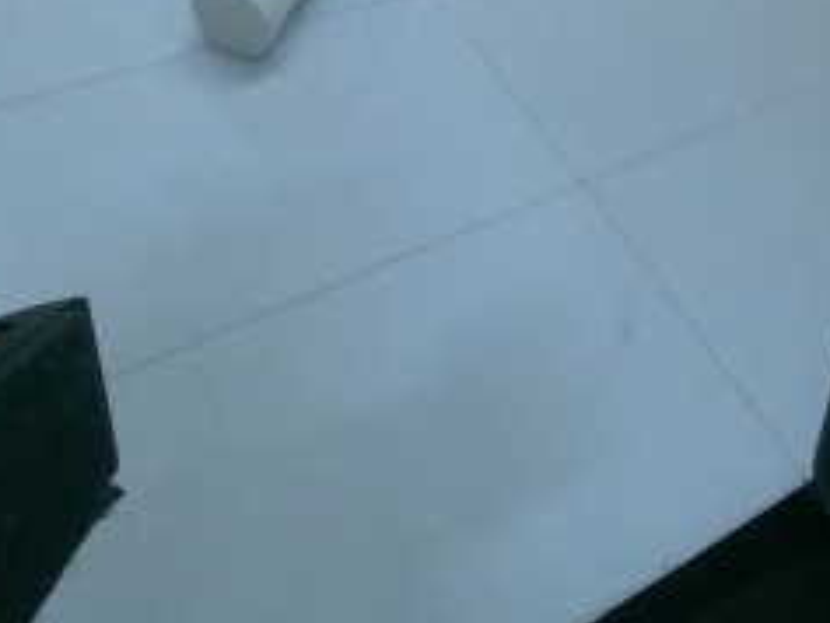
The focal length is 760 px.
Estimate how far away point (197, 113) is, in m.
0.22
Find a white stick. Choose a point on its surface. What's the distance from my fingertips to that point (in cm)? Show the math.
Where the fingertips would meet: at (447, 369), depth ≈ 10.8 cm
White stick: at (229, 26), depth ≈ 22.4 cm
Ahead = object depth − fingertip depth = 22.4 − 10.8 = 11.6 cm
Right of the fingertips ≈ -5.9 cm
Down from the fingertips ≈ -10.7 cm
Straight-line distance = √(ahead² + right² + down²) = √(11.6² + (-5.9)² + (-10.7)²) = 16.8 cm
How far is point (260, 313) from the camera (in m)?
0.20
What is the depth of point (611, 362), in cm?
20.9
